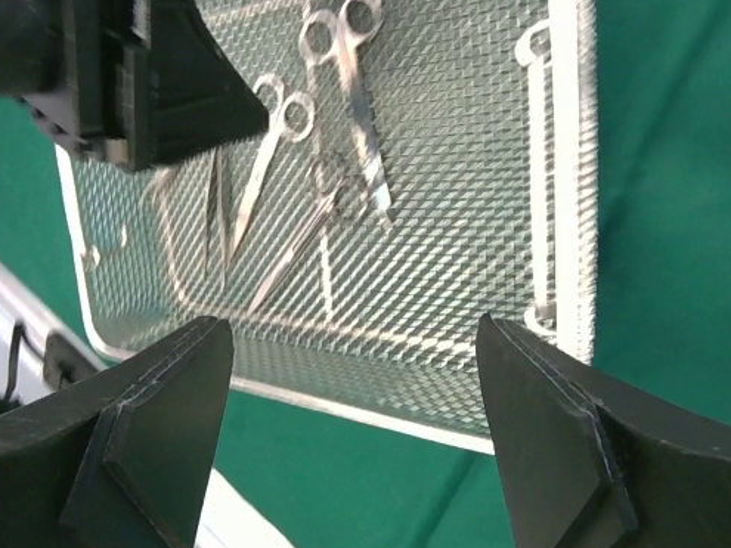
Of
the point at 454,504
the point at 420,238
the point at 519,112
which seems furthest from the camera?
the point at 454,504

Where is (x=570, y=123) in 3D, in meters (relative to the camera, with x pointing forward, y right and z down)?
(0.215, 0.076, -0.056)

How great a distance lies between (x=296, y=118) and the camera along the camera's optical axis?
1.187ft

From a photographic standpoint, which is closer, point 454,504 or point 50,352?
point 454,504

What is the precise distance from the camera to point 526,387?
11.0cm

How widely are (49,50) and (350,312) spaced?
230mm

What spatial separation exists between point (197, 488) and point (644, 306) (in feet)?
0.753

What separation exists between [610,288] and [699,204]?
0.181 ft

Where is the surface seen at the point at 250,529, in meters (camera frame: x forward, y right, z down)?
(0.488, -0.096, 0.212)

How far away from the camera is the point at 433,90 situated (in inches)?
12.17

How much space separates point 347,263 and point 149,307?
0.191 metres

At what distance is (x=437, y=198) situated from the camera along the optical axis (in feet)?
1.059

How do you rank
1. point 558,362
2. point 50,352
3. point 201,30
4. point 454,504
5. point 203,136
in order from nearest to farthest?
point 558,362
point 201,30
point 203,136
point 454,504
point 50,352

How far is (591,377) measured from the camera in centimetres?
9.8

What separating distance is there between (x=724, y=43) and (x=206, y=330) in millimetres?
239

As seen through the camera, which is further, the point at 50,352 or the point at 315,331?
the point at 50,352

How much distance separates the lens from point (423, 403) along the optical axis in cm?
30.6

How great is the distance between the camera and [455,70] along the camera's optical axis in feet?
0.984

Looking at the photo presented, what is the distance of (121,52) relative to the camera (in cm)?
20.2

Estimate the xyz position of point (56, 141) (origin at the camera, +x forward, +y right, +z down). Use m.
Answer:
(0.233, -0.127, -0.055)

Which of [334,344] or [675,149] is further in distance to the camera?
[334,344]

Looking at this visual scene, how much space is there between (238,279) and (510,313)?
7.93 inches

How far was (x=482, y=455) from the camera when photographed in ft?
1.141
